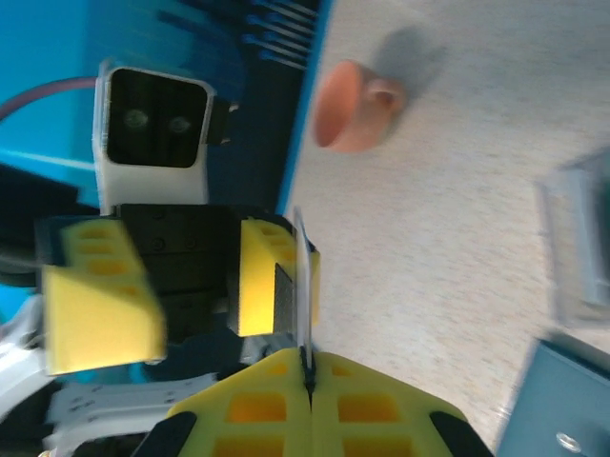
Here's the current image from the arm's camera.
Say the depth of the spot at pixel (475, 90). Approximately 379 mm
What's the camera depth reading for the spot at pixel (498, 322)? Approximately 322 mm
Determine whether the spot at pixel (188, 91) is positioned farther from the camera than the spot at pixel (498, 123). Reply YES or NO. NO
Camera distance of the spot at pixel (181, 125)? Approximately 171 mm
Find the real distance, not the image one, between the spot at pixel (559, 318) and the spot at pixel (318, 323). Approximately 366 mm
